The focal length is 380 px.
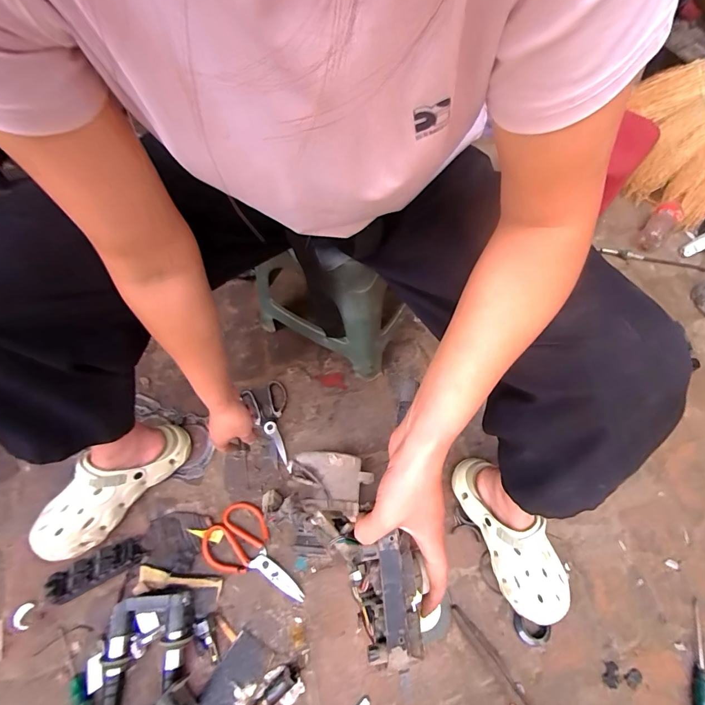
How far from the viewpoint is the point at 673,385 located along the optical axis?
0.273 metres

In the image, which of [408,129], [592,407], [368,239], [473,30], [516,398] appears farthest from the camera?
[368,239]

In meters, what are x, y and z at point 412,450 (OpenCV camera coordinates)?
(0.050, 0.080, 0.308)

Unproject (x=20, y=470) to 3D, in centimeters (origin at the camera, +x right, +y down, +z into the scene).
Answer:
(-62.0, 22.2, 76.5)

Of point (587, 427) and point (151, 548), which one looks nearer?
point (587, 427)

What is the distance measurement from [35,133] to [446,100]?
0.252m

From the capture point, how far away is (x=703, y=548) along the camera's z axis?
64.6 centimetres

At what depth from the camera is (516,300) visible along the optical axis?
0.294 meters

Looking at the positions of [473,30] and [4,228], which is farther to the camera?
[4,228]

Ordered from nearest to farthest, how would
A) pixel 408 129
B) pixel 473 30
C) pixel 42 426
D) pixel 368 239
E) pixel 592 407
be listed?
pixel 473 30, pixel 408 129, pixel 592 407, pixel 368 239, pixel 42 426

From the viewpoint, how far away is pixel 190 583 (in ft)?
2.145

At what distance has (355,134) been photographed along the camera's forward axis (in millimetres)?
232

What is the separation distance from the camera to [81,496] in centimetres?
65.5

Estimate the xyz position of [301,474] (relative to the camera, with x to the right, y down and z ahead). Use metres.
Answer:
(-0.081, 0.201, 0.641)

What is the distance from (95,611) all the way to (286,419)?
42.4 centimetres

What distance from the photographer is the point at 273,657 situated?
24.01 inches

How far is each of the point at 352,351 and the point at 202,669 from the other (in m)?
0.560

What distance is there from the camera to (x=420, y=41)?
0.592ft

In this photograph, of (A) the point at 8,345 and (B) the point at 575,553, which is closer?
(A) the point at 8,345

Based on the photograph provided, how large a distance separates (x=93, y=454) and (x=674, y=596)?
3.342ft

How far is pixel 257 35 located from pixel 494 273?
0.221 m

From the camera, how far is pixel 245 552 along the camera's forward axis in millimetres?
675

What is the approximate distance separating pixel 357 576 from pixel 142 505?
1.728 feet
